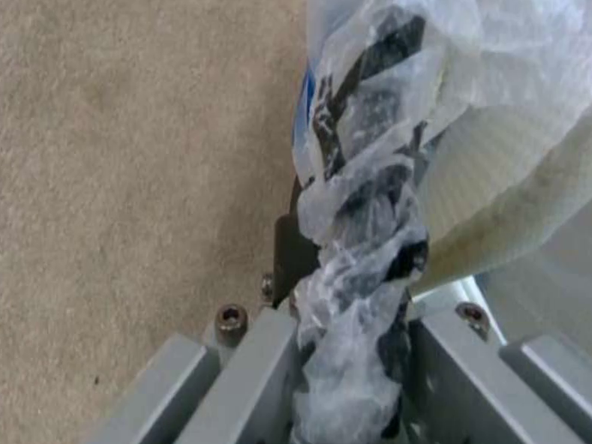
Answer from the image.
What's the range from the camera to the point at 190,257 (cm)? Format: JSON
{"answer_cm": 35.8}

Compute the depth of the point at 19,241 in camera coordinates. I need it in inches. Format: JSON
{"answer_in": 11.8}

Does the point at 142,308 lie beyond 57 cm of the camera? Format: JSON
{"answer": false}

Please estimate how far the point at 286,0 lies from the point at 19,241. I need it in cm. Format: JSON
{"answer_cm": 31.2}

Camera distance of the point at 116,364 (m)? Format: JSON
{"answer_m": 0.325}

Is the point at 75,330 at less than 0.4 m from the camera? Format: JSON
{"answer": true}

